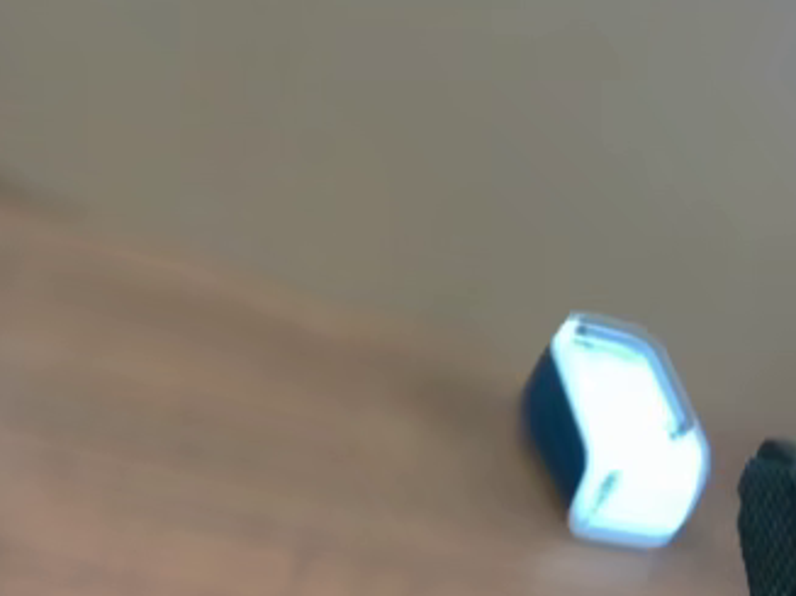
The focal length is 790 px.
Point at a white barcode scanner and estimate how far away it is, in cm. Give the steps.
Position in the image: (614, 429)
Edges: (565, 324), (665, 540)
Apparent span = √((665 − 565)² + (540 − 324)²) = 238 px
Actual span ≈ 15.0 cm
Depth = focal length × actual span / apparent span = 790 × 15.0 / 238 = 49.8 cm
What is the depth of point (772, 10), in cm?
59.6
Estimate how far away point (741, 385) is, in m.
0.72
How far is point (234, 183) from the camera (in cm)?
62.5
